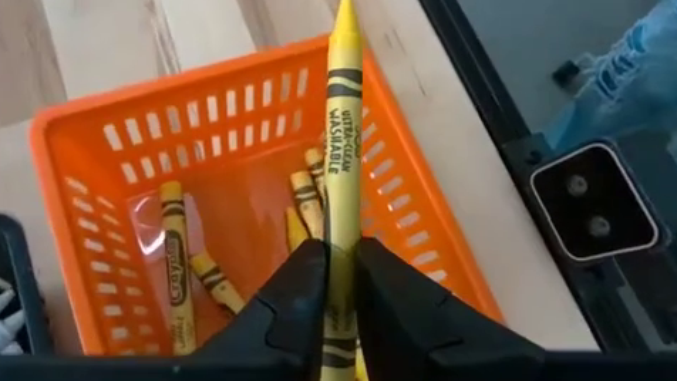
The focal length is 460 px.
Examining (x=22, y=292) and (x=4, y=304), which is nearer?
(x=22, y=292)

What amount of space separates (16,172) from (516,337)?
0.625 ft

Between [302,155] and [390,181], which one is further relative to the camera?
[302,155]

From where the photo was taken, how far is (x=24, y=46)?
19.0cm

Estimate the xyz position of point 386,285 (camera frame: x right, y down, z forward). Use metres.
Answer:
(0.008, 0.016, 0.082)

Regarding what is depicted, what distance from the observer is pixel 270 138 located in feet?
0.626

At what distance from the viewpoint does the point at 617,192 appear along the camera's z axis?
180mm

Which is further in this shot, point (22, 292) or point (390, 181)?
point (390, 181)

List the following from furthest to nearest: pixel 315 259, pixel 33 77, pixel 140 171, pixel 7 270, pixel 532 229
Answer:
pixel 532 229, pixel 33 77, pixel 140 171, pixel 7 270, pixel 315 259

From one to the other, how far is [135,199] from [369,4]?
151 millimetres

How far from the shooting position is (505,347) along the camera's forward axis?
0.062 meters

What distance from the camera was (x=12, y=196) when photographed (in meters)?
0.171

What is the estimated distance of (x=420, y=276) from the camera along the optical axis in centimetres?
8.6

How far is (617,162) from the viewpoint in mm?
176

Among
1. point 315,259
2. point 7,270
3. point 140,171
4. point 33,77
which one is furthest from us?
point 33,77

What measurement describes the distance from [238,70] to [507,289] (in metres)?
0.147

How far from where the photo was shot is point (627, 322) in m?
0.212

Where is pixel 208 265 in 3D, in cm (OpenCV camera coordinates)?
(-5.0, 2.8, 17.2)

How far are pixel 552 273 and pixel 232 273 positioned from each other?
0.142 meters

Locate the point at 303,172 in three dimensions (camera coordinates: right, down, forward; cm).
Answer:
(-1.5, -0.7, 19.3)

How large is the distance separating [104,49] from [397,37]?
0.463 ft

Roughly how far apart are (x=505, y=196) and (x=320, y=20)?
123 millimetres

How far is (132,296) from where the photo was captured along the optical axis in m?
0.153
